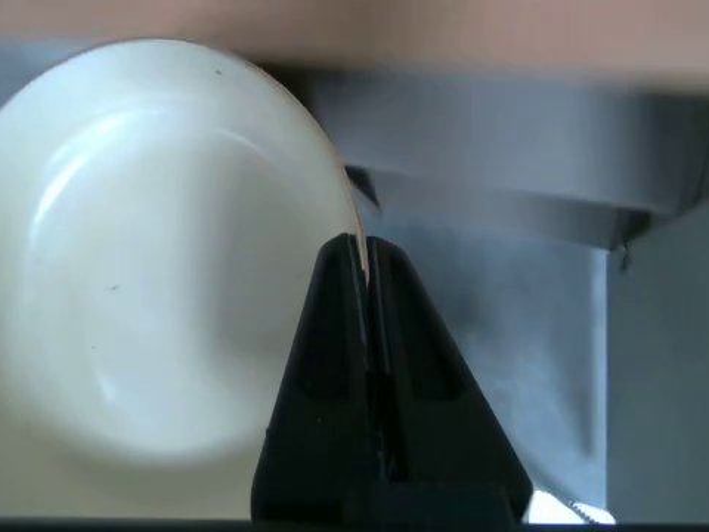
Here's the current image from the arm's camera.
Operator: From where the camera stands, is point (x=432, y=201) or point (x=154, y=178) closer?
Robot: point (x=154, y=178)
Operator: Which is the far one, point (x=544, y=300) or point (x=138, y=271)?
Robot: point (x=544, y=300)
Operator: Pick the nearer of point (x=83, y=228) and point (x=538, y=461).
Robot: point (x=83, y=228)
